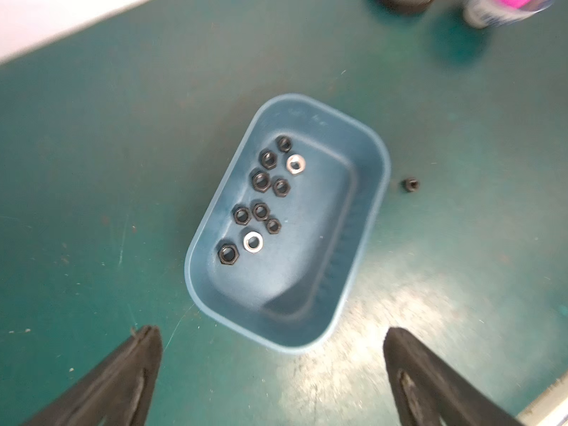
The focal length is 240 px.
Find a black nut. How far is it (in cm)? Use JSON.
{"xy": [228, 253], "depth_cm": 29.7}
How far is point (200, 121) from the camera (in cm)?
32.5
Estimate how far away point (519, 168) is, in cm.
34.4
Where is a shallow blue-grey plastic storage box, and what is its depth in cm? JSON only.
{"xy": [275, 296], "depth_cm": 29.4}
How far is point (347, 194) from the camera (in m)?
0.319
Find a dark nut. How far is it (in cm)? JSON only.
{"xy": [282, 187], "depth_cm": 31.6}
